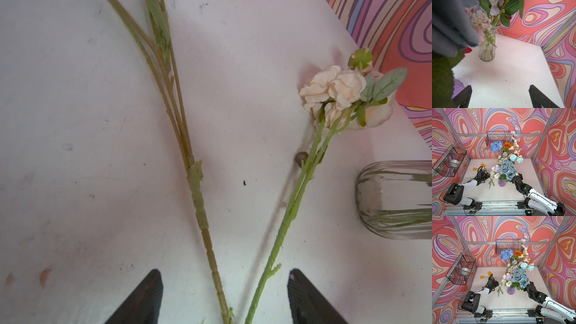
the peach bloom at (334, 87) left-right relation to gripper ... right
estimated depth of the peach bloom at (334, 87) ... 207 millimetres
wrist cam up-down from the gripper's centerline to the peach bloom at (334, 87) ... 69 millimetres up
